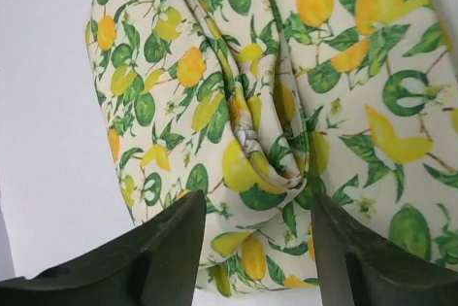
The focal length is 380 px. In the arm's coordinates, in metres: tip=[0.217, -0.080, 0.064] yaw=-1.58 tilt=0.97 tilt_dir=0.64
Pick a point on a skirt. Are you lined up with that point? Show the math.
Skirt: pixel (278, 93)
Spot straight below the gripper: (272, 193)
Gap right in the picture ≈ -0.016 m
Gap up in the picture ≈ 0.040 m
Picture right, in the arm's axes = (cos(yaw), sin(yaw)) = (cos(-1.58), sin(-1.58)) = (-0.009, -1.000)
Picture up, in the arm's axes = (-sin(yaw), cos(yaw)) = (1.000, -0.009)
Move = gap right * picture right + gap up * picture up = -0.016 * (-0.009, -1.000) + 0.040 * (1.000, -0.009) = (0.040, 0.016) m
Goal = tip + move = (0.217, -0.080) + (0.040, 0.016) = (0.257, -0.064) m
Length of the move = sqrt(0.040^2 + 0.016^2) = 0.043 m
Lined up (within 0.02 m)? 0.043 >= 0.02, so no
